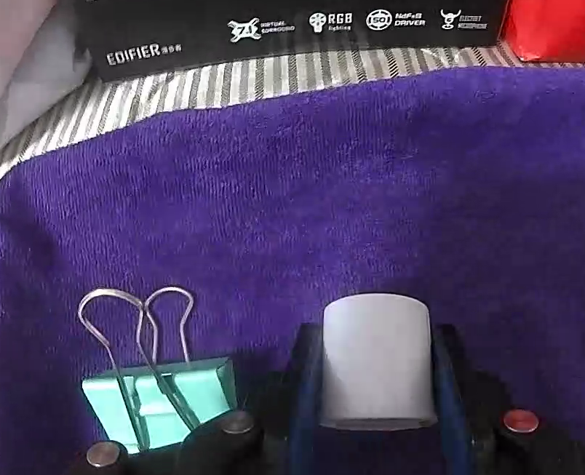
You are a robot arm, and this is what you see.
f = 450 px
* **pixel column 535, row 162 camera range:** 5.9 inches
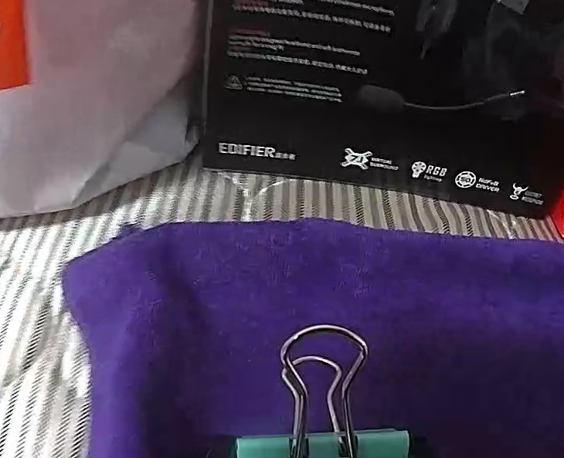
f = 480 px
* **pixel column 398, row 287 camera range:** 7.3 inches
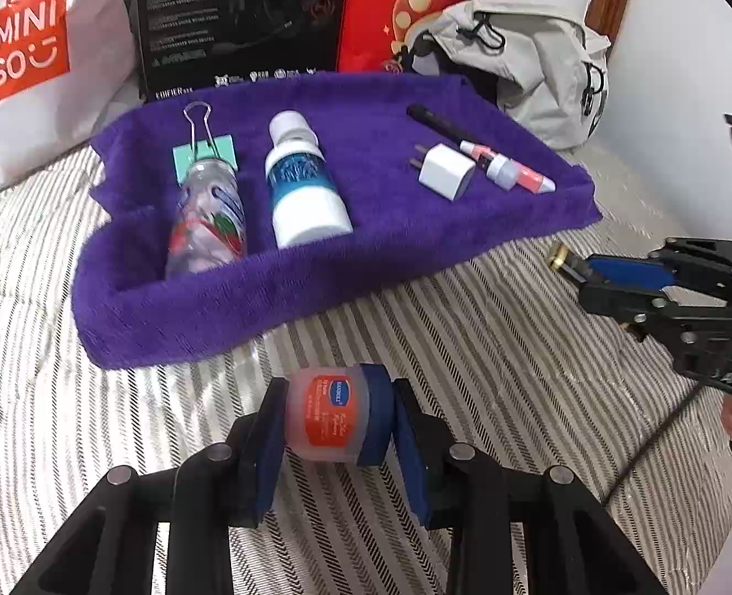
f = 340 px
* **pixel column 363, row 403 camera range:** 4.1 inches
